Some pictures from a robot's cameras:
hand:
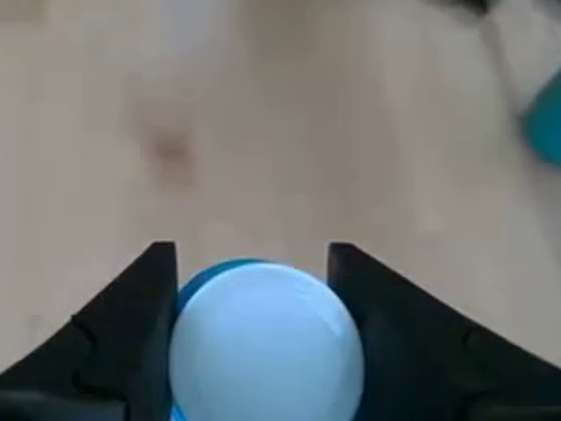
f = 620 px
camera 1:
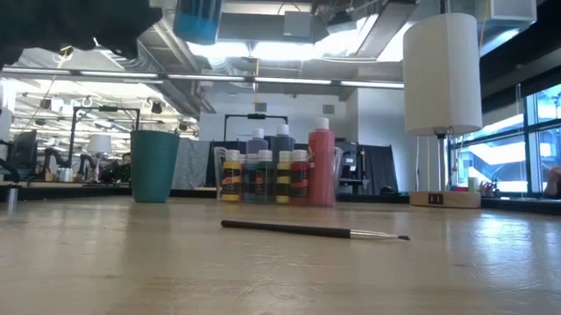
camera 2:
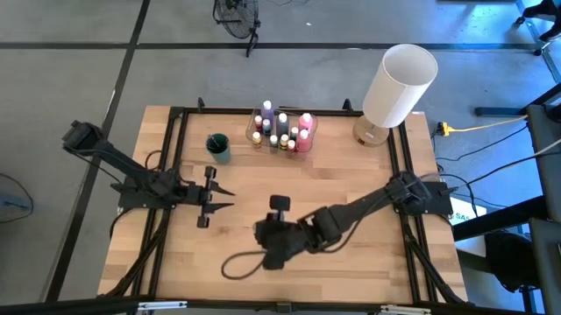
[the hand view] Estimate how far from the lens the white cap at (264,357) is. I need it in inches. 3.3 in or so.
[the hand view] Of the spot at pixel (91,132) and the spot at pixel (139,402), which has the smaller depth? The spot at pixel (139,402) is nearer.
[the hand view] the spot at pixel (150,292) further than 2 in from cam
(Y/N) Y.
